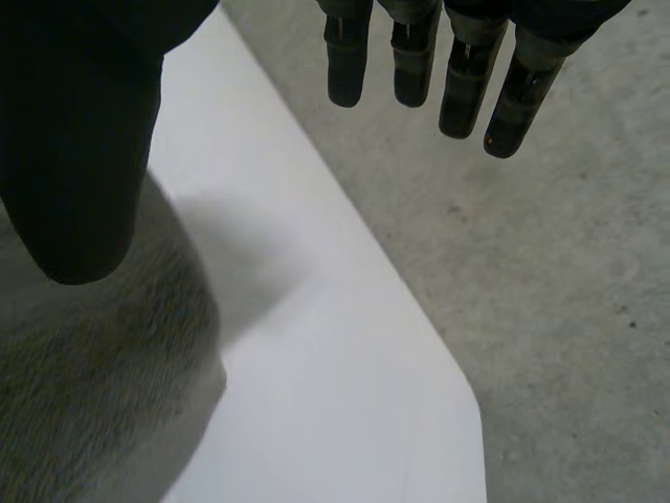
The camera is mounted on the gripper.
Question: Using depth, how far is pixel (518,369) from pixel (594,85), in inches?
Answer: 14.0

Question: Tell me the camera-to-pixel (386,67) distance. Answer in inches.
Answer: 19.7

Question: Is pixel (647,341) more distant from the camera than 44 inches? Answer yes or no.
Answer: No

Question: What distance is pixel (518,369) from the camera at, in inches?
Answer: 21.5

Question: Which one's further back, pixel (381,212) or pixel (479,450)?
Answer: pixel (381,212)

